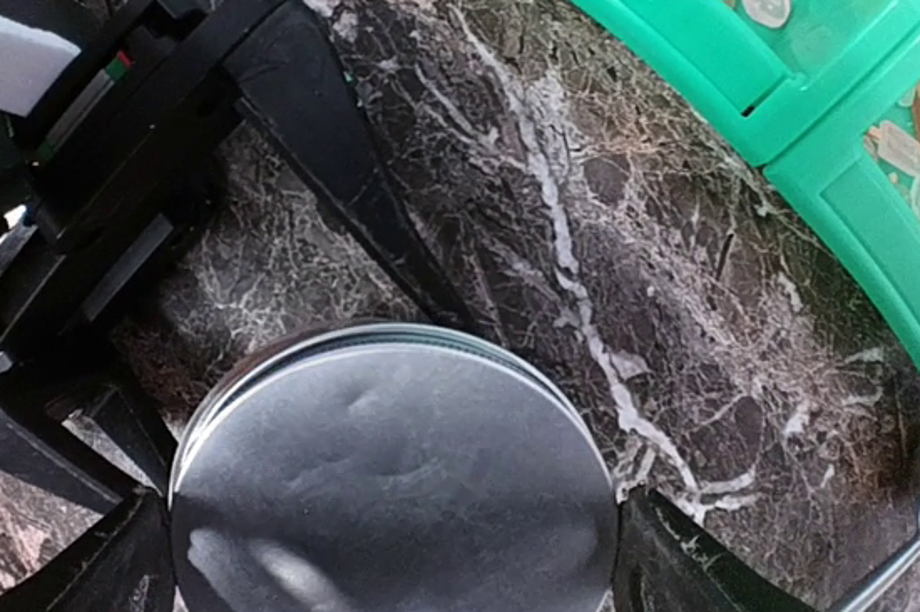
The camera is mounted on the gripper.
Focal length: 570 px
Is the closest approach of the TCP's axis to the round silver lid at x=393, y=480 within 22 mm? yep
